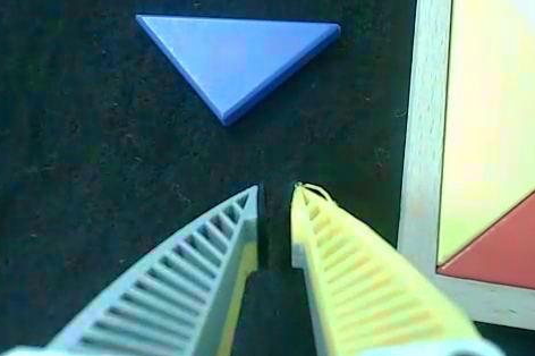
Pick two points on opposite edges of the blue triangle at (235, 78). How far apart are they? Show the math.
Actual size ≈ 3.2 cm
Endpoints: (233, 121), (238, 20)
Apparent size = √((238 - 233)² + (121 - 20)²) = 101 px
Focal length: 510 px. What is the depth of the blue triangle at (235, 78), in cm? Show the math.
Depth = focal length · actual size / apparent size = 510 · 3.2 / 101 = 16.2 cm
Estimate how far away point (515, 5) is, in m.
0.165
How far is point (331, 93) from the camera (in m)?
0.161
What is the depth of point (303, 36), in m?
0.158
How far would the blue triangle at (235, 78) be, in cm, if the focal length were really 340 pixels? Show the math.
Depth = focal length · actual size / apparent size = 340 · 3.2 / 101 = 10.8 cm
